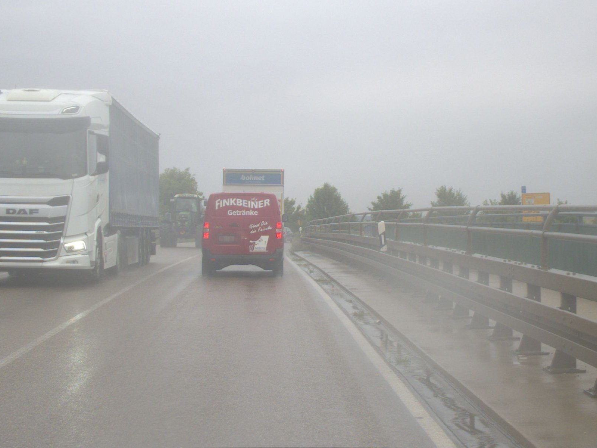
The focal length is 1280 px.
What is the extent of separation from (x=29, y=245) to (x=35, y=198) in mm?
885

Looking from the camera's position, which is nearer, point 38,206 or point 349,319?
point 349,319

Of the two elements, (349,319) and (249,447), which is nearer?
(249,447)

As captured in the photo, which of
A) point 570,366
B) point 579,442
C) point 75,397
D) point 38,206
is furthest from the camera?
point 38,206

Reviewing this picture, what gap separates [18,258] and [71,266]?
1.09 meters

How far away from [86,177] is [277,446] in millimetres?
17148

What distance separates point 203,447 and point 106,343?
594cm

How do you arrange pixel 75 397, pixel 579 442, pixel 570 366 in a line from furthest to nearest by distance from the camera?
pixel 570 366
pixel 75 397
pixel 579 442

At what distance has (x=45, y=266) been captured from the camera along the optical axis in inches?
964

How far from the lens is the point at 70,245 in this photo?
24.5 meters

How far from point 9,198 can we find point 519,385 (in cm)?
1630

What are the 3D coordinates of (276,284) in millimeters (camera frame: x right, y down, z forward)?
(-473, 1304, 27783)

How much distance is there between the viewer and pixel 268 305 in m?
27.8

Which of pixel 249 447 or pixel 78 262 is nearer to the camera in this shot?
pixel 249 447

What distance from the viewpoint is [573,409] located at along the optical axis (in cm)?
896

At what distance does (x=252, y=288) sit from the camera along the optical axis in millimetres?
27828

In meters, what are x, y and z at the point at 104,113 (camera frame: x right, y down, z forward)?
(-3.81, -2.15, 25.04)

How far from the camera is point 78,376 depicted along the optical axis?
1100cm

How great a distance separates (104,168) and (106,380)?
1452 centimetres

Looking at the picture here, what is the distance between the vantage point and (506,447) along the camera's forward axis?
7.85m

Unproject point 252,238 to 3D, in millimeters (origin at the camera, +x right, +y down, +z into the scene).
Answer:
(-998, 313, 27784)

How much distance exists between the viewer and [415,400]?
32.0 feet

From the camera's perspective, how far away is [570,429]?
8.23 m
